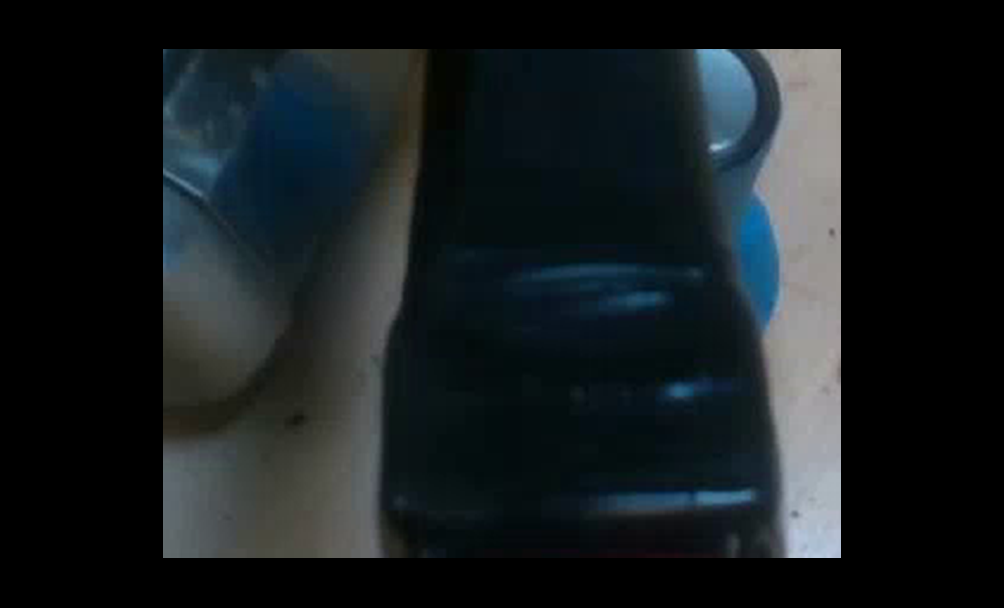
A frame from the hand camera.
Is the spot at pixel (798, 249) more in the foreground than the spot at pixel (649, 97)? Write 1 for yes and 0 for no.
0
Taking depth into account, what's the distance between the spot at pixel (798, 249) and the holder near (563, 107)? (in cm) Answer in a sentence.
It's about 16.7 centimeters.
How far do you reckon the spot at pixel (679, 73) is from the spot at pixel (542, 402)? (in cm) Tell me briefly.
Close to 3.1 centimeters.
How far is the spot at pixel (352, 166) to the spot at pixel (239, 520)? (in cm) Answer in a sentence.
It's about 6.4 centimeters.
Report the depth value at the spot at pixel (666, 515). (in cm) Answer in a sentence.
I'd say 9.0 centimeters.
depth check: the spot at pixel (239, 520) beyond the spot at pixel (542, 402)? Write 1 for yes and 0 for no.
1
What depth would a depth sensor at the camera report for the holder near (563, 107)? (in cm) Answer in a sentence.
I'd say 10.9 centimeters.
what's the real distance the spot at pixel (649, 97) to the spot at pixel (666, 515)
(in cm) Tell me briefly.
Estimated: 3.4 centimeters.
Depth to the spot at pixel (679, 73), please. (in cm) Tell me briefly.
Somewhere near 11.0 centimeters.
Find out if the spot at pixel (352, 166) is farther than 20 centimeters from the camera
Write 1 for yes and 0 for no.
1
